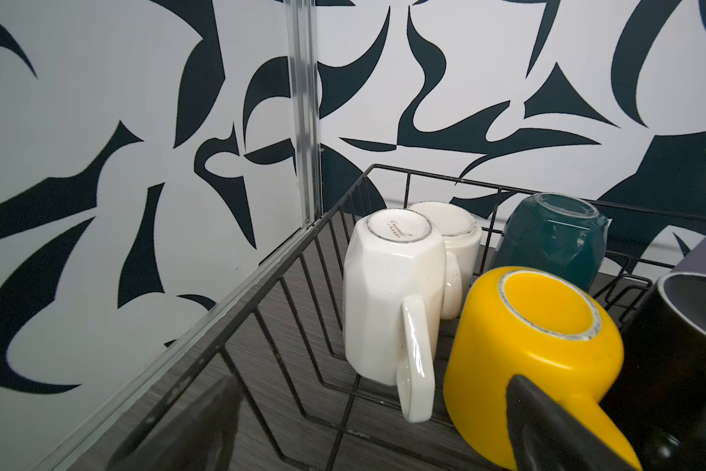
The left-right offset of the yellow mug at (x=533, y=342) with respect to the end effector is 3.1 inches right.
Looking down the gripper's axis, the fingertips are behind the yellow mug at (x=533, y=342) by 1.3 inches.
